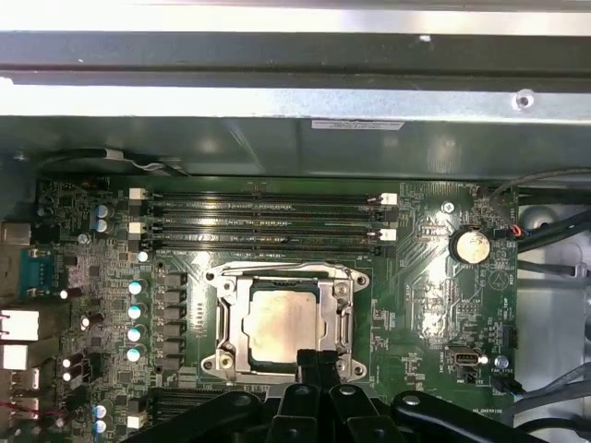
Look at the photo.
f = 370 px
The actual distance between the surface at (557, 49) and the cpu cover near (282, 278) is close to 17.2 cm.
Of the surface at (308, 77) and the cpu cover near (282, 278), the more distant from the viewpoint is the cpu cover near (282, 278).
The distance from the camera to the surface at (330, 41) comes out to 7.8 cm.
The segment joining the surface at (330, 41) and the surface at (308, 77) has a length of 0.9 cm.
